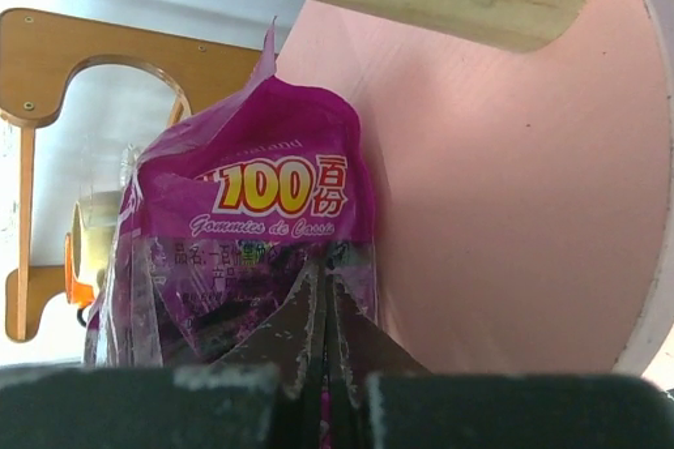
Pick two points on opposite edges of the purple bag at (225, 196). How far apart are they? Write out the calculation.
Real span ≈ 7.7 cm
Endpoints: (123, 198), (371, 194)
Span in pixels = √((371 − 123)² + (198 − 194)²) = 248 px
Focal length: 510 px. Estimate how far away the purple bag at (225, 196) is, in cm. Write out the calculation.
Distance from the camera = focal length × real span ÷ span in pixels = 510 × 7.7 ÷ 248 = 15.8 cm
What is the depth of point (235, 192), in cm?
15.3
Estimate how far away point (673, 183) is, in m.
0.092
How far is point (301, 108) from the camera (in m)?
0.170
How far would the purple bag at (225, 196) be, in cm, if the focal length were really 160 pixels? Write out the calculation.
Distance from the camera = focal length × real span ÷ span in pixels = 160 × 7.7 ÷ 248 = 5.0 cm
